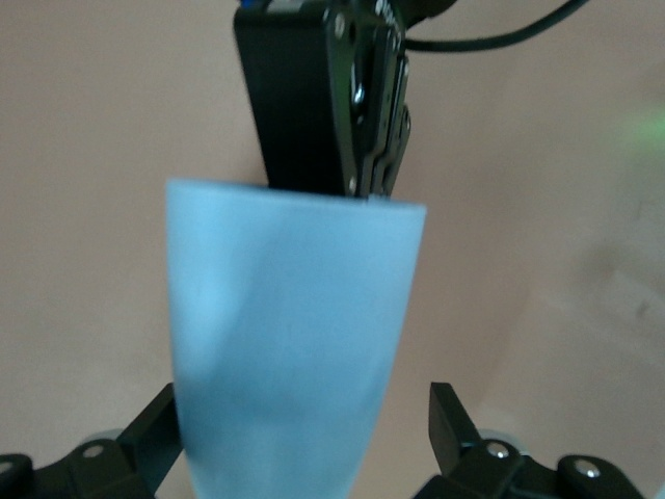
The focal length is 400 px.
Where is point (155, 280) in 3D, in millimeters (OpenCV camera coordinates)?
(-210, 30, 467)

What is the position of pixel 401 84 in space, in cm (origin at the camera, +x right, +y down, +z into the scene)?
(2.7, -6.8, 16.2)

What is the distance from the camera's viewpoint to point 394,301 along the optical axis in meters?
0.12

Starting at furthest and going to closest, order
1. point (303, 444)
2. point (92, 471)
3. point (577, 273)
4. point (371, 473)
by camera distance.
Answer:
point (577, 273) > point (371, 473) > point (303, 444) > point (92, 471)

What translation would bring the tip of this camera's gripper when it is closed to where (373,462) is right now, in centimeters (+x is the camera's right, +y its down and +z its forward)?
(6.0, 21.0, 36.0)

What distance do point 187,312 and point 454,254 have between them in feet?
1.54

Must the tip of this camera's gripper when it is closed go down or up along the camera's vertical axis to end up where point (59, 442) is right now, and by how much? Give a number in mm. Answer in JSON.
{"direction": "down", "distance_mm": 151}

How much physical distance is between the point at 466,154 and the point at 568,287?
24.5cm

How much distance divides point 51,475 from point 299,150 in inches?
4.51

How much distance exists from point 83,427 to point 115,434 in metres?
0.04

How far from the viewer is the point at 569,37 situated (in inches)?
22.12

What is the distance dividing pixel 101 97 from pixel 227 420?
465mm

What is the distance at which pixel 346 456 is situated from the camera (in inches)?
5.08

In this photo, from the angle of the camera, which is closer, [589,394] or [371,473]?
[371,473]

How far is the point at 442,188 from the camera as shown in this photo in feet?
1.75

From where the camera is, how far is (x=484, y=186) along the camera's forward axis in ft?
1.78

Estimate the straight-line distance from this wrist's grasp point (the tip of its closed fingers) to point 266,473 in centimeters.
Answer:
4.6

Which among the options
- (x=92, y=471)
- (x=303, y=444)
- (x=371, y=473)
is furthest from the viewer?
(x=371, y=473)

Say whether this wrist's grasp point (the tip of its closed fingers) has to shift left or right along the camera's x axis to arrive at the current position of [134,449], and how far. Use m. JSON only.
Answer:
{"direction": "left", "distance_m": 0.046}

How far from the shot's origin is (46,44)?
438 mm

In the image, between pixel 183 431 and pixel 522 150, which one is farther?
pixel 522 150

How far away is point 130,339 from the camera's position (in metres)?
0.46

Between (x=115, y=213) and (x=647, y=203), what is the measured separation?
2.396 feet

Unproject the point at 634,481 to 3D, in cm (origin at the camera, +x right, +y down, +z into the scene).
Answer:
(45.0, 34.3, 60.4)

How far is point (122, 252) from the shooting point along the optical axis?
18.07 inches

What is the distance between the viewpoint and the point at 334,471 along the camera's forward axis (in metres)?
0.13

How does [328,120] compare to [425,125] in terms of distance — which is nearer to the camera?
[328,120]
